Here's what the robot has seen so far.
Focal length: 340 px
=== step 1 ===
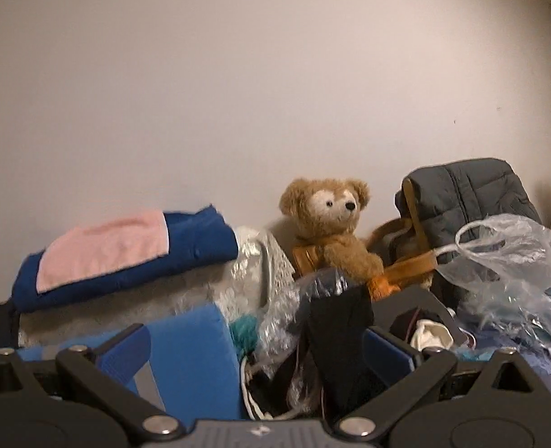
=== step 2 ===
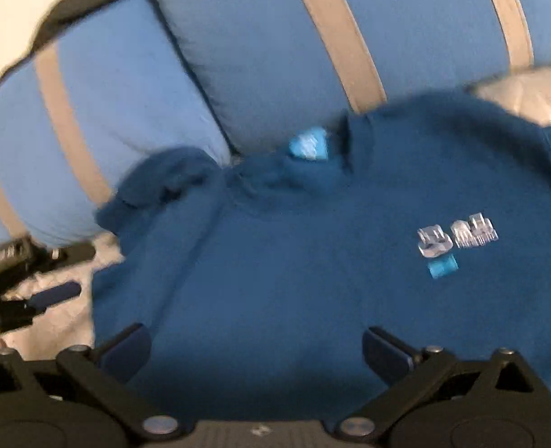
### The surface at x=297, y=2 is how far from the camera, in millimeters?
312 millimeters

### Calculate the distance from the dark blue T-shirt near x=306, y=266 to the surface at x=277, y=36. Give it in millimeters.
254 millimeters

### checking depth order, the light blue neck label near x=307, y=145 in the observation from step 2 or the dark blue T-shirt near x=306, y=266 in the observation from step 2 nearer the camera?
the dark blue T-shirt

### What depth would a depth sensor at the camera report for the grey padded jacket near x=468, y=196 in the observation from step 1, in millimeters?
892 millimeters

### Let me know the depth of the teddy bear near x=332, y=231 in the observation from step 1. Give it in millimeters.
884 millimeters

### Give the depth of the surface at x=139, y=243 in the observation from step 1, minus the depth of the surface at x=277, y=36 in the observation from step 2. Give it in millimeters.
376 millimeters

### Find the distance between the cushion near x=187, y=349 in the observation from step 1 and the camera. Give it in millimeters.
633 millimeters

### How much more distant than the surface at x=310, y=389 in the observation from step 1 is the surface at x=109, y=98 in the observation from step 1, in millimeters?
266 millimeters

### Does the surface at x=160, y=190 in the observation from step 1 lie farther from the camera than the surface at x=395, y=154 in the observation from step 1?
no

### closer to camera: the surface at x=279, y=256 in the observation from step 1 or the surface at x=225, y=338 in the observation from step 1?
the surface at x=225, y=338 in the observation from step 1

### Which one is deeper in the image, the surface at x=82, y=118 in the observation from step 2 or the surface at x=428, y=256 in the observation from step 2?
the surface at x=82, y=118 in the observation from step 2

